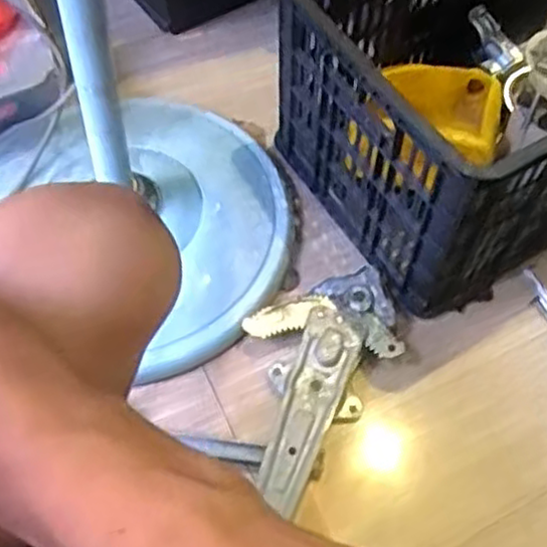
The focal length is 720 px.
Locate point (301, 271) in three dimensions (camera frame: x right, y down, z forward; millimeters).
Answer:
(34, -4, 843)

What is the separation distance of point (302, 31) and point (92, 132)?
239 mm

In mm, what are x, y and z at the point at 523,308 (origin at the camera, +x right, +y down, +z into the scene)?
(294, 40, 829)

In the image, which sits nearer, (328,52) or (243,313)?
(328,52)

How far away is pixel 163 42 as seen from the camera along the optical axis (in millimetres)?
1049

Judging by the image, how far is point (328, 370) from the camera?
2.498ft

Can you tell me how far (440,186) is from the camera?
0.638 metres

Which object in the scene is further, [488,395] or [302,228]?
[302,228]

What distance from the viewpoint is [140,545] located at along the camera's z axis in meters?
0.204

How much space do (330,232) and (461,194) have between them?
27.7cm

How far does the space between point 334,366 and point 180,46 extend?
0.547 metres

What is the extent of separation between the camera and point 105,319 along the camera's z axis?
0.332m

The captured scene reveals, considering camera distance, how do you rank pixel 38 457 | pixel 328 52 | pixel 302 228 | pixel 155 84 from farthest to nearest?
pixel 155 84 > pixel 302 228 > pixel 328 52 > pixel 38 457

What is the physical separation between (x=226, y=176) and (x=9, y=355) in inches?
24.97

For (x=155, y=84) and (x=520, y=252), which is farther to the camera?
(x=155, y=84)

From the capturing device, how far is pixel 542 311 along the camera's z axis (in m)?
0.828

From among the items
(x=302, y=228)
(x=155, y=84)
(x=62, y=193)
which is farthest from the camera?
(x=155, y=84)

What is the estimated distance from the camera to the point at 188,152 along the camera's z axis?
2.921 ft

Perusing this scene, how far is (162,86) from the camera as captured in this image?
98.2cm

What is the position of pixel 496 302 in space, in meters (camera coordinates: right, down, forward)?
(0.263, 0.033, 0.832)

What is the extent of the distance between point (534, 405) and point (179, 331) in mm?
394

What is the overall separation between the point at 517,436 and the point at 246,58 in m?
0.618

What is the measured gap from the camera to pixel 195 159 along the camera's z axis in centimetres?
88.3
